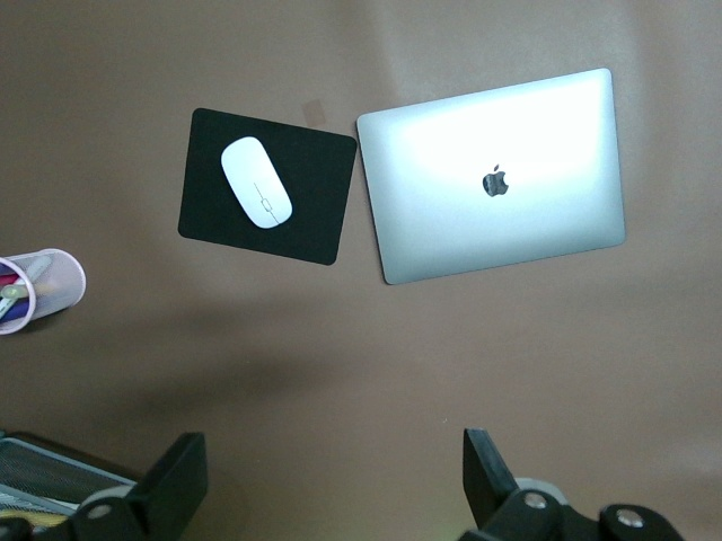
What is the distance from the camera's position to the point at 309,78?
20.55 inches

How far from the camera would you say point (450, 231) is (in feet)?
1.775

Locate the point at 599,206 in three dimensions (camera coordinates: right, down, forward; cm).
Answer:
(28.6, -8.4, 52.9)

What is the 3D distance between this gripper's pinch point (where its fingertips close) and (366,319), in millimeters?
407

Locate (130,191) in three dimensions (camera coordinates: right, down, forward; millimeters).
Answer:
(-298, -108, 553)

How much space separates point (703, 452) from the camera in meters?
0.585

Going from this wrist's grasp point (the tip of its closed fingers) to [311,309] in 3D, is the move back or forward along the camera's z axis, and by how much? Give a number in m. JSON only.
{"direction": "forward", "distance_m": 0.407}

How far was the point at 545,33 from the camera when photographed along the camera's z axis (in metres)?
0.503

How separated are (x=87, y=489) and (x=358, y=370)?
40.1 cm

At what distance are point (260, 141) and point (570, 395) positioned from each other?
0.518m

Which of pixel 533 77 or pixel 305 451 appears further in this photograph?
pixel 305 451

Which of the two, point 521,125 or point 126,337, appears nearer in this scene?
point 521,125

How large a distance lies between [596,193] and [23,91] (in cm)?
71.4

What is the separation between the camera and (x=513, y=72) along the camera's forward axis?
1.681 feet

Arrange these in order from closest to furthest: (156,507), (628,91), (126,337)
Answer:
(156,507) < (628,91) < (126,337)

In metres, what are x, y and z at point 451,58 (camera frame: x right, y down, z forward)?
(0.103, -0.256, 0.512)

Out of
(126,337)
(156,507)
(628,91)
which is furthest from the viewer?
(126,337)

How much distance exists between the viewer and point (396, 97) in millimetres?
522

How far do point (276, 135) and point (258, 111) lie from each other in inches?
1.44

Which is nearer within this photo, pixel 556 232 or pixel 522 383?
pixel 556 232

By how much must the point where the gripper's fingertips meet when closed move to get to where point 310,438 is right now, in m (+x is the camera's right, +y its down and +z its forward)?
(-0.064, 0.164, 0.438)

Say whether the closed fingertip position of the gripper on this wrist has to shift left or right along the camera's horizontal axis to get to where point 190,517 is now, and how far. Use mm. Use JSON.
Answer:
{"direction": "left", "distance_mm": 45}

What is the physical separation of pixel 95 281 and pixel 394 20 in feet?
1.646

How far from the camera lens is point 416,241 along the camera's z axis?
545mm

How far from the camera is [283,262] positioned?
1.842 feet

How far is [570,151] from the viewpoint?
519mm

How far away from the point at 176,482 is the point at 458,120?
492mm
